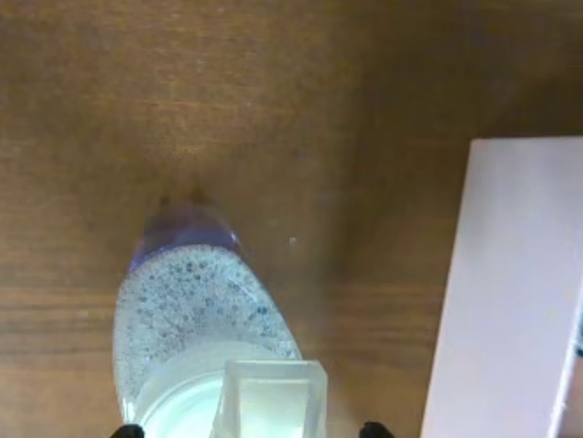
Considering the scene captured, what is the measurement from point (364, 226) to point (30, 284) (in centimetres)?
15.3

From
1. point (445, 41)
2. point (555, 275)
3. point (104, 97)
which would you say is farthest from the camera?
point (445, 41)

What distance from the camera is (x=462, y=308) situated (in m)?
0.255

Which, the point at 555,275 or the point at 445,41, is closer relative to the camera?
the point at 555,275

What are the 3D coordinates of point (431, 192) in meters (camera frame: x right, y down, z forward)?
(0.064, -0.012, 0.270)

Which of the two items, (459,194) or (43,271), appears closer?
(43,271)

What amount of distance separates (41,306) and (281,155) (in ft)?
0.418

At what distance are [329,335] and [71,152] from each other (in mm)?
143

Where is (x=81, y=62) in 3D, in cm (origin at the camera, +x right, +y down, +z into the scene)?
(-8.9, -6.6, 23.9)

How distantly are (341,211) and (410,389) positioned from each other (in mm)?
95

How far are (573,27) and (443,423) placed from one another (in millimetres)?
190

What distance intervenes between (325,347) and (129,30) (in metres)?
0.166

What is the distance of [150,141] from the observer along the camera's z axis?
0.810 feet

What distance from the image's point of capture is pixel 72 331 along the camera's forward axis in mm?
251

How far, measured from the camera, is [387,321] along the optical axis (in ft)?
0.898

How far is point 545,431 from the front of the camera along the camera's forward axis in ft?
0.614

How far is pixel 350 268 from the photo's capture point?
0.268 m

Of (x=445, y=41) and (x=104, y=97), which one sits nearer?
(x=104, y=97)

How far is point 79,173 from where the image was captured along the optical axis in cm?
24.4

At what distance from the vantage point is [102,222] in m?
0.248

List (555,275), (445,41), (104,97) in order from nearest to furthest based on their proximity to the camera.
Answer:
(555,275)
(104,97)
(445,41)

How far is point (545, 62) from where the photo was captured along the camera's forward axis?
27.1 cm

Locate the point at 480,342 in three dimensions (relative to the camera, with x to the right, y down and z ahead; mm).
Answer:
(77, 51, 236)
